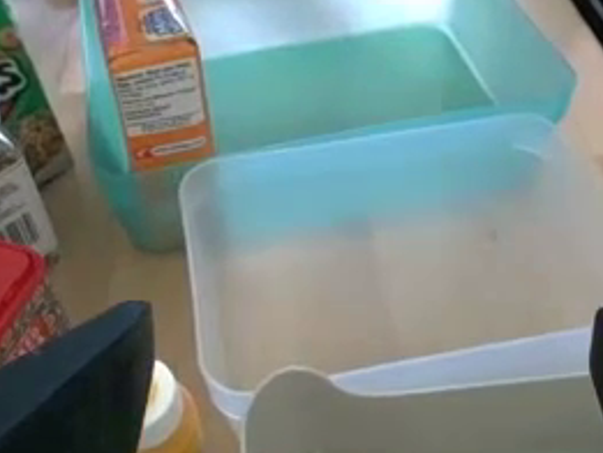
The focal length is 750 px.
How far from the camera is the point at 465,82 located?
1.639 ft

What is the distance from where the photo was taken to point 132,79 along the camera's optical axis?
0.33 meters

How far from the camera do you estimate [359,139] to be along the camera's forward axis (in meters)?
0.36

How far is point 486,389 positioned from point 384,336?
89mm

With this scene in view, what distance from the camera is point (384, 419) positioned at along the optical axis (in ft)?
0.97

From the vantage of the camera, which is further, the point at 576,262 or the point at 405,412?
the point at 576,262

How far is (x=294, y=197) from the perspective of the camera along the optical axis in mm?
384

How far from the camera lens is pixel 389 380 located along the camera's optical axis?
285 mm

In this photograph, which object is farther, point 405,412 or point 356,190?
point 356,190

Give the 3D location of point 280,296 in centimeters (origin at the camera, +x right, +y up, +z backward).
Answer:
(-1.1, -3.6, -38.8)

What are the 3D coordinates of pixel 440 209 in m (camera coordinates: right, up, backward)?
(0.076, 0.010, -0.413)

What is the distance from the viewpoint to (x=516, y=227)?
16.30 inches

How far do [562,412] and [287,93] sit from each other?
281 mm

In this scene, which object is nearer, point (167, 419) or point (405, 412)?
point (167, 419)

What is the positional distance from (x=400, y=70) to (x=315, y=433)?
0.955ft

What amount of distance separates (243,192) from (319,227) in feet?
0.18

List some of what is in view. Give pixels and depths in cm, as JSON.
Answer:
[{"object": "orange carton", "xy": [158, 70], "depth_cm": 32.8}]

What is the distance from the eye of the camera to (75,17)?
56.7 centimetres
